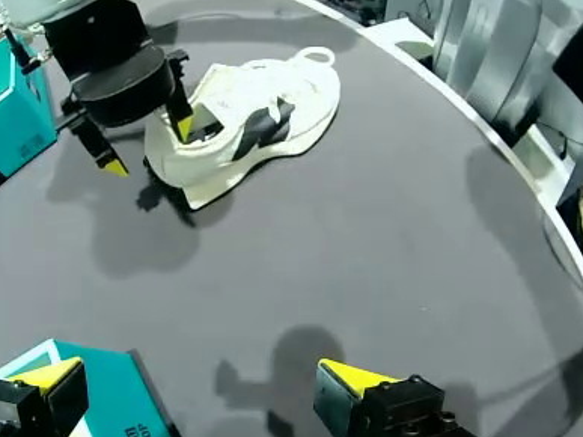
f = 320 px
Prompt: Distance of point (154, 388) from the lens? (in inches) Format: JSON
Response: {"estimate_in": 11.0}

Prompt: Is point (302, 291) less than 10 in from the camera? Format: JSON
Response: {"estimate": false}

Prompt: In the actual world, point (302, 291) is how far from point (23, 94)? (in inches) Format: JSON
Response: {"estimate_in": 20.0}

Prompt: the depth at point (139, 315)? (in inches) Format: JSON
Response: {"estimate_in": 12.4}

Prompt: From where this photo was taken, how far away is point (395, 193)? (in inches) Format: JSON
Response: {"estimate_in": 15.6}

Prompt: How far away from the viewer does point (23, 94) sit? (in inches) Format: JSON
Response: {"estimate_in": 13.5}

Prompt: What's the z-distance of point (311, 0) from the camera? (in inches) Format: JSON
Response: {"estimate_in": 25.7}

